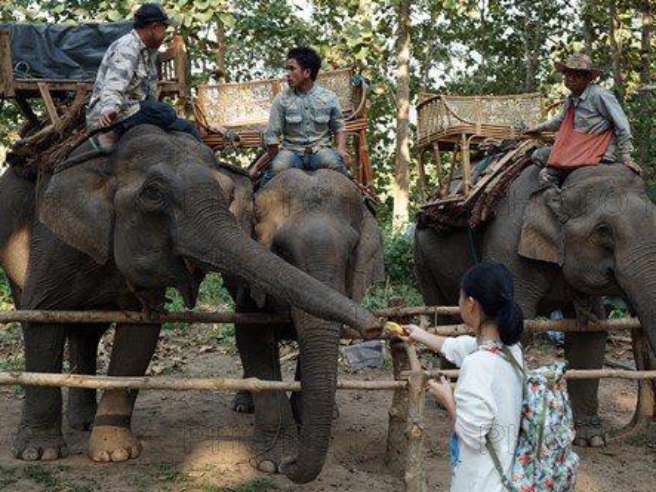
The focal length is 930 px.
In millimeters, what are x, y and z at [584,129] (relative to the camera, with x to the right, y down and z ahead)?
(2044, -927, 7436)

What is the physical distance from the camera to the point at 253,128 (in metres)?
9.14

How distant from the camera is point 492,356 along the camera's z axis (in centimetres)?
345

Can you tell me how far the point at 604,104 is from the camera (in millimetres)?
7302

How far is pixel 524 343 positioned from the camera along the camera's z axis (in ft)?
26.0

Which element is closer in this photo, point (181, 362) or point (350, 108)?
point (350, 108)

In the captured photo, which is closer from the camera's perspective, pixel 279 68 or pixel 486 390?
pixel 486 390

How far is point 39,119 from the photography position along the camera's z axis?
7927 mm

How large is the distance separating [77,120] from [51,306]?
1.45 metres

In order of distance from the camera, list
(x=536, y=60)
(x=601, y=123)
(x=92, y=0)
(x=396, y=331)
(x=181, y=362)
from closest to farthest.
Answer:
(x=396, y=331)
(x=601, y=123)
(x=181, y=362)
(x=92, y=0)
(x=536, y=60)

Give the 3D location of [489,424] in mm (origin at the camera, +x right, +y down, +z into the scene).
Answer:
(587, 648, 3393)

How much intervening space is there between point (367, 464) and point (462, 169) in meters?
3.70

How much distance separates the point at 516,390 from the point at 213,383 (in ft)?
7.62

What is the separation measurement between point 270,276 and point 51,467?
230 centimetres

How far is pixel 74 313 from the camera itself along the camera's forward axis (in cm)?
602

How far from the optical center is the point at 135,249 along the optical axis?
5.73 metres

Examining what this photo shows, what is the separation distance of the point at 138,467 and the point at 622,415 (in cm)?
492

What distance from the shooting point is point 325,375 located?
5.39 metres

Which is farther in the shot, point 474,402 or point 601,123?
point 601,123

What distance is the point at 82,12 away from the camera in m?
13.9

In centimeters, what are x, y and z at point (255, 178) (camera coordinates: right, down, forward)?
(-57, -53, 729)

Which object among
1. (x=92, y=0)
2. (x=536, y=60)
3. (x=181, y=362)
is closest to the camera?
(x=181, y=362)

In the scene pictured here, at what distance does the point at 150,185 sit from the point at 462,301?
269 cm
